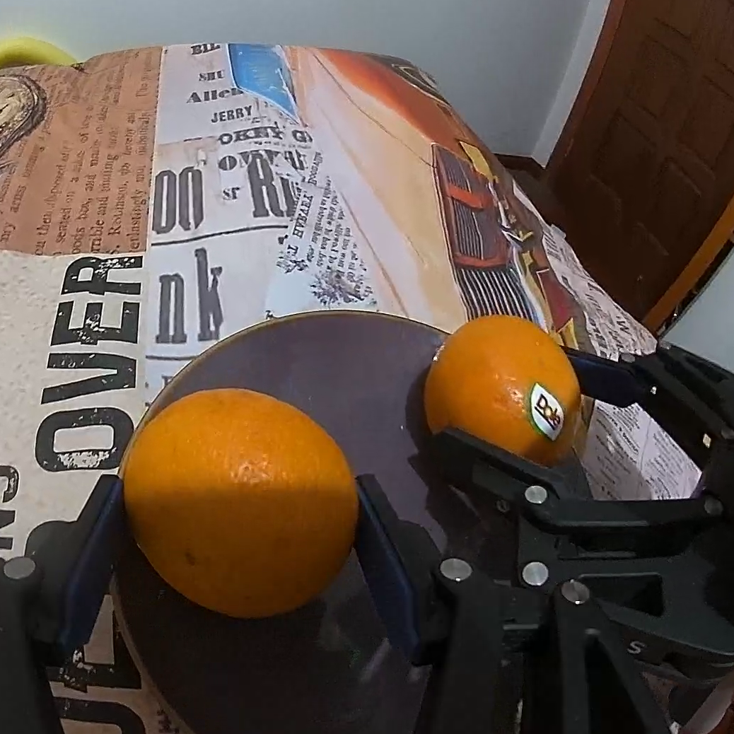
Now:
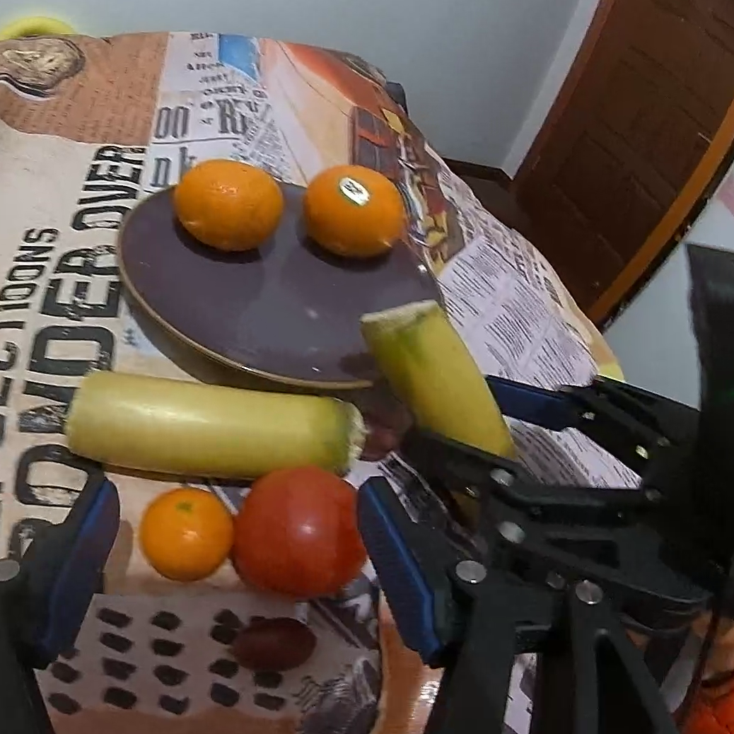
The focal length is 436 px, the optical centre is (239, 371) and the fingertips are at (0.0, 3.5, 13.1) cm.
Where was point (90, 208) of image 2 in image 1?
[62, 414]
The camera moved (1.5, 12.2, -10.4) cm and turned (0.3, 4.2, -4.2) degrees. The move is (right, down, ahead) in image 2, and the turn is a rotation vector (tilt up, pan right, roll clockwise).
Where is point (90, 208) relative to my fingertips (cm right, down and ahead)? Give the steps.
In image 1: (62, 414)
Lens distortion: too large to triangulate
Estimated depth ≈ 26.4 cm
Right of the camera ≈ -9.9 cm
Down from the camera ≈ -10.8 cm
Offset = (right, down, depth) - fingertips = (-9.9, -10.8, 26.4) - (0.0, 3.5, 13.1) = (-9.9, -14.3, 13.3) cm
Between the fingers? no
